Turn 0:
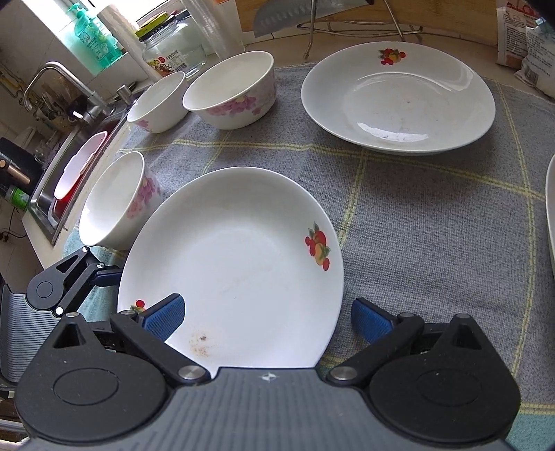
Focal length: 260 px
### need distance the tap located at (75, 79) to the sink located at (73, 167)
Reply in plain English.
It's about 0.254 metres.

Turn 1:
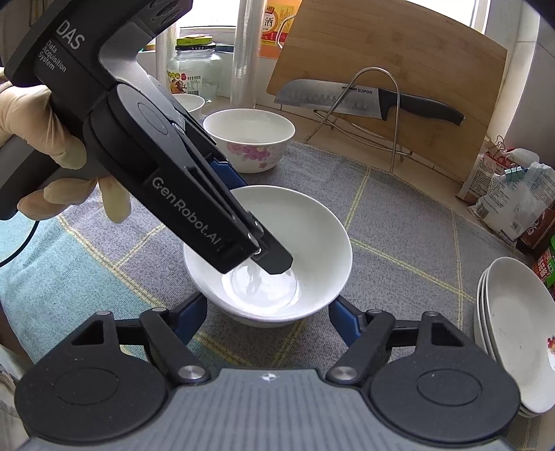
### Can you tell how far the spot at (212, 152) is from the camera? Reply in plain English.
Depth: 0.188 metres.

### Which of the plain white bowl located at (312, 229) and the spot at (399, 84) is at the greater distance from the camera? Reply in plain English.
The spot at (399, 84) sits farther back.

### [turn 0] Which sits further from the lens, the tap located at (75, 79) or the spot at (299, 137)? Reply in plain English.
The tap located at (75, 79), by depth.

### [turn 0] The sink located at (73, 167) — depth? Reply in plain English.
Somewhere near 0.534 metres.

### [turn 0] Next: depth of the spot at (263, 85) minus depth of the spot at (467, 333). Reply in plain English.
Around 0.151 metres deeper.

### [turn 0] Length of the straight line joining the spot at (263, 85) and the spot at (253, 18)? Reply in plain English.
Estimated: 0.186 metres.

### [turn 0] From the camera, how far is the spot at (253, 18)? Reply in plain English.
0.277 metres, roughly.

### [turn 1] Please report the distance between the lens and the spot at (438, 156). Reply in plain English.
I'd estimate 0.302 metres.

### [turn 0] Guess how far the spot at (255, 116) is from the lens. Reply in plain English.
Roughly 0.245 metres.

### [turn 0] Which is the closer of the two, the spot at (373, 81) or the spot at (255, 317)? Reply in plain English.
Should be the spot at (255, 317).

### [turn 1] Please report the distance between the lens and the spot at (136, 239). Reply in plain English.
Depth: 0.221 metres.

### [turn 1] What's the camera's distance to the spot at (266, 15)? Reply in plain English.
It's 0.366 metres away.

